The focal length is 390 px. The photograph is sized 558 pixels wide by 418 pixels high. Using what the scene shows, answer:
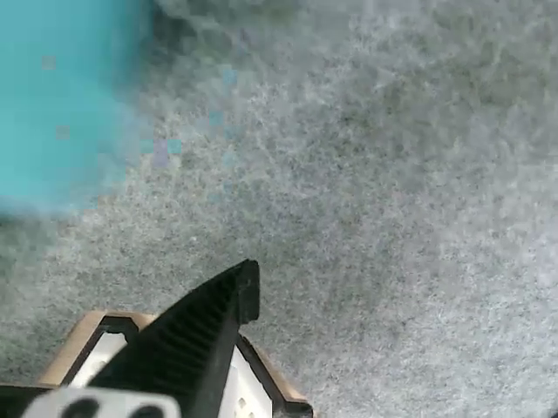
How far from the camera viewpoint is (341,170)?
0.554ft

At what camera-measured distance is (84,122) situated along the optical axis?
159mm

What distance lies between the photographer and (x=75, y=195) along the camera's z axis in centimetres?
17.0

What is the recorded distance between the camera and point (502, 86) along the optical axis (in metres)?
0.157

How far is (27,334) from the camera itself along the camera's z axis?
19.7cm

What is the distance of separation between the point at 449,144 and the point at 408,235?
0.044 metres

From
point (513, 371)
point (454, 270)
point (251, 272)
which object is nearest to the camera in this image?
point (251, 272)

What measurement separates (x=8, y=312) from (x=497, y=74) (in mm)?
245

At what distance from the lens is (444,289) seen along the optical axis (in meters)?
0.193

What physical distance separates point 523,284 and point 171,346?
0.175 m

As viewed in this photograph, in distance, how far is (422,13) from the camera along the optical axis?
147 mm

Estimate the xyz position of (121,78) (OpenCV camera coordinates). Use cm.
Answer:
(-6.5, -5.1, 15.3)

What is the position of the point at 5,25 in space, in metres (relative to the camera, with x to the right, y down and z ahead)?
(-0.105, -0.069, 0.145)

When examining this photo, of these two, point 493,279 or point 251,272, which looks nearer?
point 251,272

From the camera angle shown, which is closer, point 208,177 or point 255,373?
point 208,177

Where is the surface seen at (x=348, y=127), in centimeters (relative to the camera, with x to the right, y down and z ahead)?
(2.5, -3.4, 16.2)

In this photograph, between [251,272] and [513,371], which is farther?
[513,371]

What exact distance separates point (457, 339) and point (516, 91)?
0.124 metres

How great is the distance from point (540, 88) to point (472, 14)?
0.042 meters

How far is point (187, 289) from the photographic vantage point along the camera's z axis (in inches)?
7.40

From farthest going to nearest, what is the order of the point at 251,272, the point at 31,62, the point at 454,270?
the point at 454,270 → the point at 31,62 → the point at 251,272

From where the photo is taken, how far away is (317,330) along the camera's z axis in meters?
0.200

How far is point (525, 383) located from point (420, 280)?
96mm
